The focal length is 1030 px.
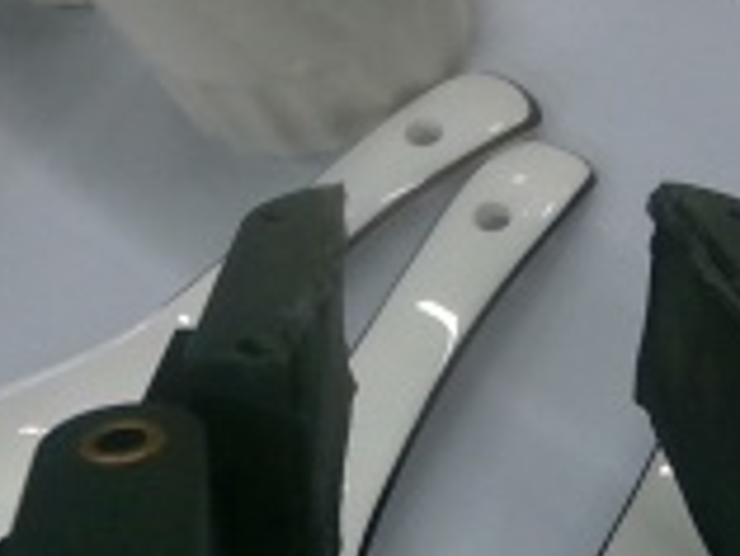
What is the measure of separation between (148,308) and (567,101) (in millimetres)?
81

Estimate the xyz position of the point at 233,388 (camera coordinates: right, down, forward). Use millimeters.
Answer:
(-10, 8, 74)

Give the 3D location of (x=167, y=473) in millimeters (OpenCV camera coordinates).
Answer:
(-13, 12, 67)

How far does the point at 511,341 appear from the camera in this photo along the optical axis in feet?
0.527

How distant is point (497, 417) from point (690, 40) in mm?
74

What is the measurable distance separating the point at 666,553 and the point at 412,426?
38 millimetres

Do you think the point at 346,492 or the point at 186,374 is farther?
the point at 346,492

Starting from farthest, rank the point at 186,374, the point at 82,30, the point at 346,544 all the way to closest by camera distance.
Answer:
1. the point at 82,30
2. the point at 346,544
3. the point at 186,374

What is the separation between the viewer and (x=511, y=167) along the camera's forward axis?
6.43 inches

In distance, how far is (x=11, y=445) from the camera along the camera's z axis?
162 millimetres

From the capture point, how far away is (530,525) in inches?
5.87

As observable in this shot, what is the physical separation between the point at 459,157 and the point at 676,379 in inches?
3.03

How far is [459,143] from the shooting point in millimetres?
164

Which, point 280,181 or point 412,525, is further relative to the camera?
point 280,181

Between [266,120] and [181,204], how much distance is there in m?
0.028

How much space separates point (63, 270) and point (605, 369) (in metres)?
0.098

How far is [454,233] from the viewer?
0.156 meters

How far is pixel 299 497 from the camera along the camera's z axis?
0.076m

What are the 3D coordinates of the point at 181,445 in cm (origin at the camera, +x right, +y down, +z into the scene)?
(-1.2, 1.1, 6.9)

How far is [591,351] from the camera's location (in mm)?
157

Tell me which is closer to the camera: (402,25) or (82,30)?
(402,25)

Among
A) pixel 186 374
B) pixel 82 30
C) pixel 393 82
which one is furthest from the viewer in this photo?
pixel 82 30

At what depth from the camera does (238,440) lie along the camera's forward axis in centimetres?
7.4
